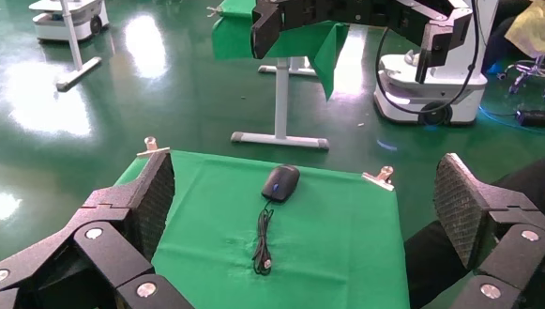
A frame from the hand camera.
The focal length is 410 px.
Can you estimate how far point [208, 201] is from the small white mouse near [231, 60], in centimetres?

can't see any small white mouse

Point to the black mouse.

[280, 182]

